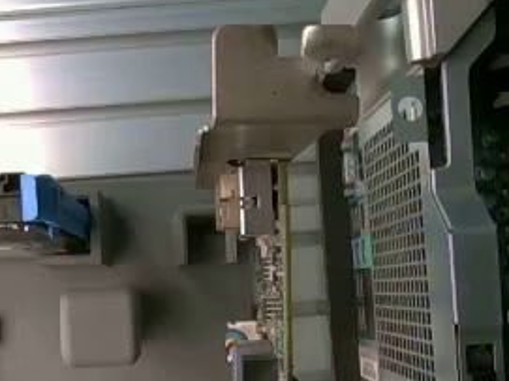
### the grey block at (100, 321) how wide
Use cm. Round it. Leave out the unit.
3

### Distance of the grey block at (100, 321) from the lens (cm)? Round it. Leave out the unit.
28

